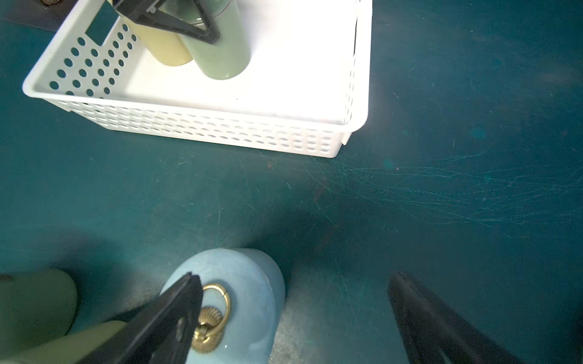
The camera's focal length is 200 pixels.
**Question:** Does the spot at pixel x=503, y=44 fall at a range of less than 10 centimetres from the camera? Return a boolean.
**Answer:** false

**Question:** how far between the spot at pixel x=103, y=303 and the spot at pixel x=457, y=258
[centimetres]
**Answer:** Around 38 centimetres.

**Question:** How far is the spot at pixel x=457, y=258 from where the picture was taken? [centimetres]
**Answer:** About 22 centimetres from the camera.

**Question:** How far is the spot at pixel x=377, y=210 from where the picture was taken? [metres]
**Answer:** Estimated at 0.24 metres.

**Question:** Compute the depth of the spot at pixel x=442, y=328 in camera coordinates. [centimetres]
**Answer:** Looks like 7 centimetres.

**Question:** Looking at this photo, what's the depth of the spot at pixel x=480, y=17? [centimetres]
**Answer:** Estimated at 32 centimetres.

